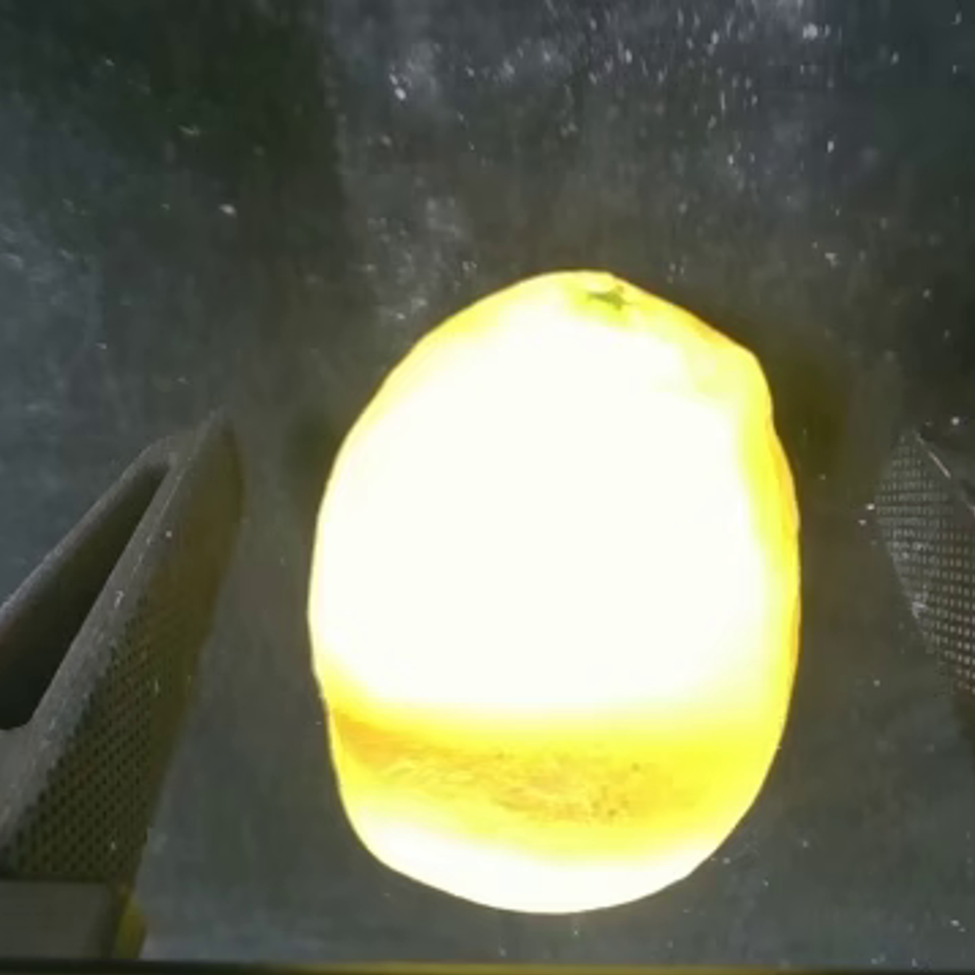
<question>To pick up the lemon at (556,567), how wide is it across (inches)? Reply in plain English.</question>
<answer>Edge to edge, the lemon at (556,567) spans 2.0 inches.</answer>
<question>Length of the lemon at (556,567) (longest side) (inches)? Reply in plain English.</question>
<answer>The longest side of the lemon at (556,567) is approximately 3.0 inches.</answer>
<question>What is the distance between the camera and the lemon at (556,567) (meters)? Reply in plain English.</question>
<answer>In camera coordinates, the lemon at (556,567) has a depth of 0.084 meters.</answer>
